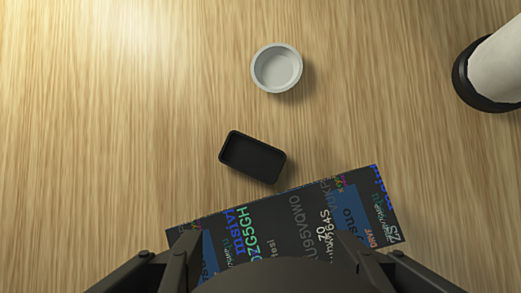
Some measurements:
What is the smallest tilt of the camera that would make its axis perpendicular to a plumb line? 78 degrees.
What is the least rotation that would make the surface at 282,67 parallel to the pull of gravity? 90 degrees.
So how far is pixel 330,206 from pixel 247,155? 6.0 inches.
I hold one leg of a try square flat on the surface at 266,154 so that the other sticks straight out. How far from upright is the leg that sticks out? 0 degrees.
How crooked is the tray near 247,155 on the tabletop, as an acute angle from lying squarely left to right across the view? 25 degrees.
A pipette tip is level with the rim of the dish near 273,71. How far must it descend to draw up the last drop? 0.4 inches.
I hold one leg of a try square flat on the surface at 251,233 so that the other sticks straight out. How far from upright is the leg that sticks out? 0 degrees.
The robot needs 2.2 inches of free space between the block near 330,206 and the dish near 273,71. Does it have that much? Yes.
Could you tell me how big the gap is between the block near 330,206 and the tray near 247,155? 0.5 inches.
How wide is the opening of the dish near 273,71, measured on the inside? 2.3 inches.
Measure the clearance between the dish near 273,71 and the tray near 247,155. 2.4 inches.
